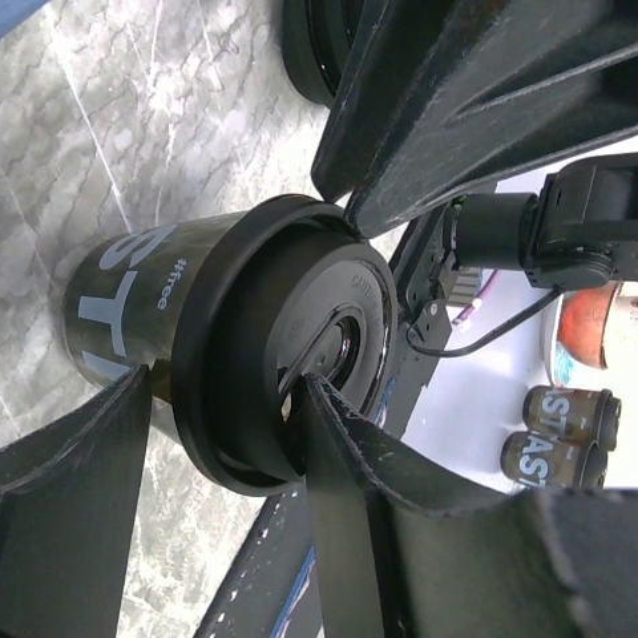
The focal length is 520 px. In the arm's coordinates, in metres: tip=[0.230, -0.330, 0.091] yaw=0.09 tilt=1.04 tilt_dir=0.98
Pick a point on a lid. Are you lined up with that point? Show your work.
Lid: pixel (279, 360)
Where the gripper would land if lowered straight down: (224, 384)
Error right in the picture ≈ -0.004 m
Error up in the picture ≈ 0.010 m
Picture right, in the arm's axes = (cos(yaw), sin(yaw)) = (cos(0.09), sin(0.09)) = (0.996, 0.090)
Picture up, in the arm's axes = (-sin(yaw), cos(yaw)) = (-0.090, 0.996)
Move = error right * picture right + error up * picture up = -0.004 * (0.996, 0.090) + 0.010 * (-0.090, 0.996) = (-0.005, 0.010) m
New position = tip + move = (0.230, -0.330) + (-0.005, 0.010) = (0.225, -0.320) m
Length of the move = sqrt((-0.005)^2 + 0.010^2) = 0.011 m
Lined up (within 0.02 m)? 0.011 < 0.02, so yes
